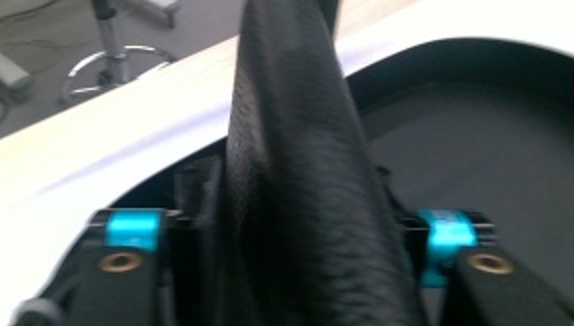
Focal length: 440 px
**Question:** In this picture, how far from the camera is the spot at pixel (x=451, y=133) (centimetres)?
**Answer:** The camera is 24.7 cm from the spot at pixel (x=451, y=133).

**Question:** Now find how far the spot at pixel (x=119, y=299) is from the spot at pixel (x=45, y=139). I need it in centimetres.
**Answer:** 22.0 cm or so.

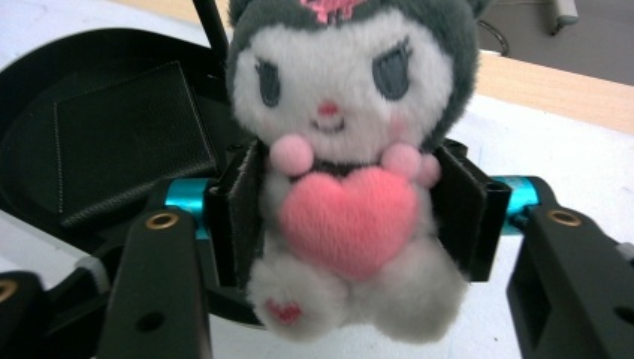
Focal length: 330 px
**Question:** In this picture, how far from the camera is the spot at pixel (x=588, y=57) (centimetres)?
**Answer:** The camera is 115.2 cm from the spot at pixel (x=588, y=57).

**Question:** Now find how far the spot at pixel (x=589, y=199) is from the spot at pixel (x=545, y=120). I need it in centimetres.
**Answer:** 6.5 cm or so.

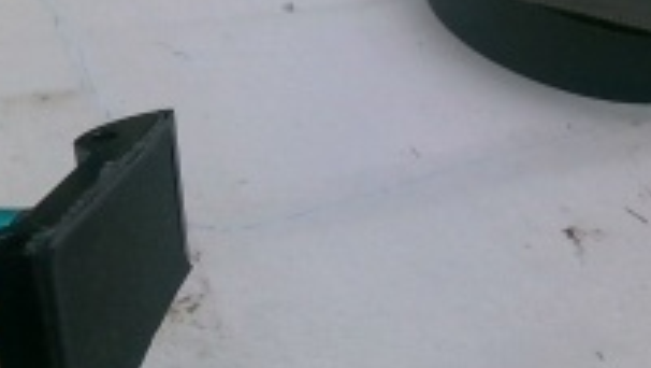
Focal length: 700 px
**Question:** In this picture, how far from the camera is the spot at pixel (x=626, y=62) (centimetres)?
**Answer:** The camera is 26.0 cm from the spot at pixel (x=626, y=62).

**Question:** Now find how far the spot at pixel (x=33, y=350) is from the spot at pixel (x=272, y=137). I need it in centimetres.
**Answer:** 16.7 cm or so.

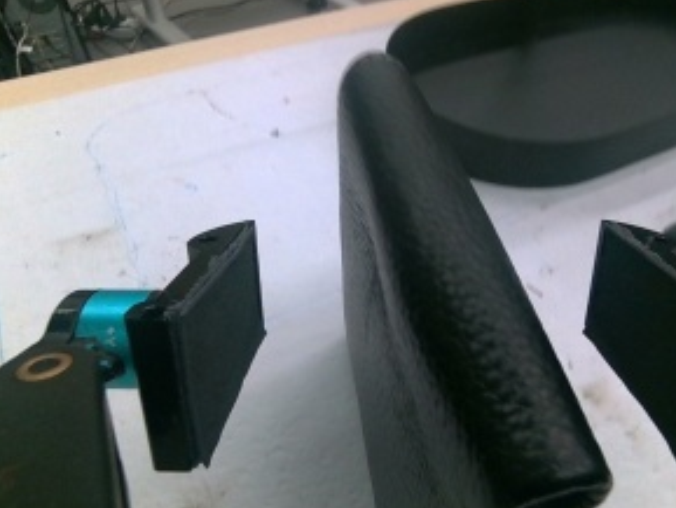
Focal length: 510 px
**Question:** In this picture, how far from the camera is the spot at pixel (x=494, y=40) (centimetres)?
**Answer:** The camera is 35.2 cm from the spot at pixel (x=494, y=40).

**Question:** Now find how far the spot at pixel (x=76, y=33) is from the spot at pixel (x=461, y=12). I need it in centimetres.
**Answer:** 138.6 cm or so.

